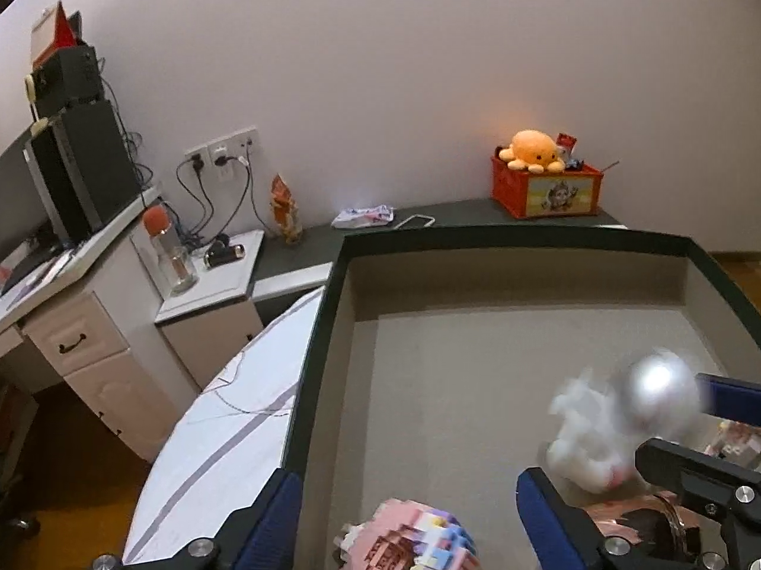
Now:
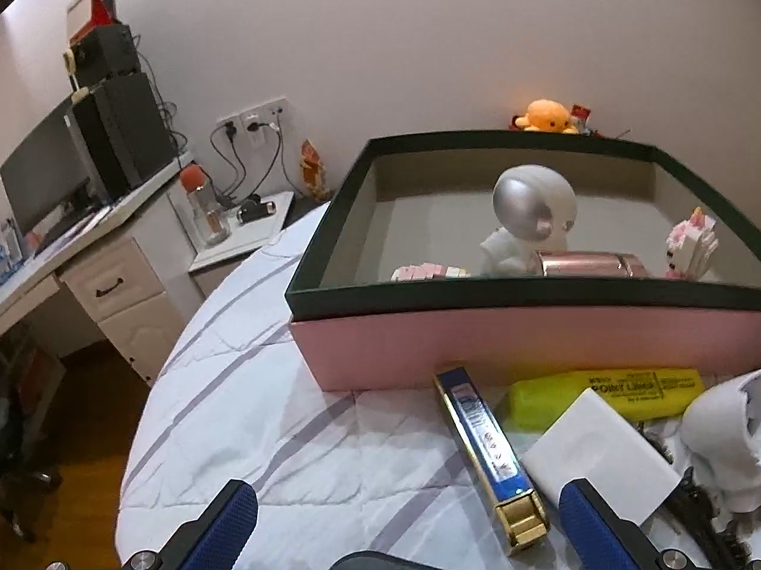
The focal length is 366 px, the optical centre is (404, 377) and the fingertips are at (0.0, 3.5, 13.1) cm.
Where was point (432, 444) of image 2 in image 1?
out of view
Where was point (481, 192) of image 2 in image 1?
[480, 307]
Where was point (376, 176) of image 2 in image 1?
[354, 286]
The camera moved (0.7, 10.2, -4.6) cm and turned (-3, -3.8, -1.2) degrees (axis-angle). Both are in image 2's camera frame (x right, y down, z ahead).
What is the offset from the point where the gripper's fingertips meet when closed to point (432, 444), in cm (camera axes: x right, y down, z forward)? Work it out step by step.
In image 1: out of view, so can't triangulate
Depth by eye ≈ 15.0 cm
Right of the camera = (x - centre x) * depth / focal length = (432 - 404) * 15.0 / 366 = 1.1 cm
Down from the camera = (y - centre y) * depth / focal length = (444 - 377) * 15.0 / 366 = 2.7 cm
Offset = (right, down, depth) - fingertips = (1.1, 2.7, 15.0) - (0.0, 3.5, 13.1) = (1.1, -0.8, 1.9) cm
Between the fingers? no
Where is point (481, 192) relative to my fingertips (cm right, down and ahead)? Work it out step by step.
In image 1: (480, 307)
Lens distortion: too large to triangulate
Depth by eye ≈ 29.2 cm
Right of the camera ≈ 6.9 cm
Down from the camera ≈ -16.5 cm
Offset = (right, down, depth) - fingertips = (6.9, -16.5, 29.2) - (0.0, 3.5, 13.1) = (6.9, -20.0, 16.1) cm
Between the fingers? no
